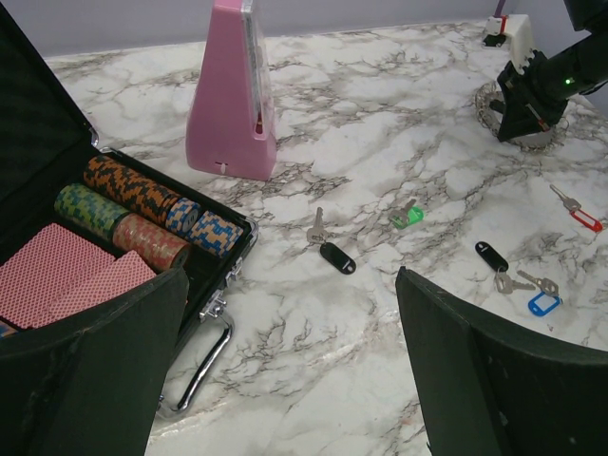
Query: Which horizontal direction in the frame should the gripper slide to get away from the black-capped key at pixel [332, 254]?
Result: Left.
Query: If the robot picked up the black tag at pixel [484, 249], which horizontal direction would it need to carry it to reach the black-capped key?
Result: Left.
